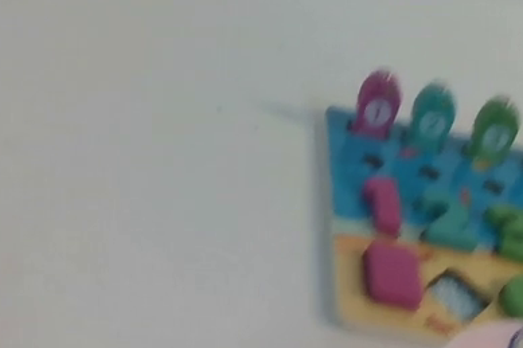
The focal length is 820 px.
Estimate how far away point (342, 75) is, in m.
0.545
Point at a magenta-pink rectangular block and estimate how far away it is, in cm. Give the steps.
Position in the image: (393, 284)
Endpoints: (365, 268), (420, 280)
Size in pixels = √((420 − 365)² + (280 − 268)²) = 56 px
Physical size ≈ 2.5 cm
Distance from the camera = focal length × physical size / size in pixels = 820 × 2.5 / 56 = 36.6 cm
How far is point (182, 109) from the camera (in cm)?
45.8
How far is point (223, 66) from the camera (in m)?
0.514
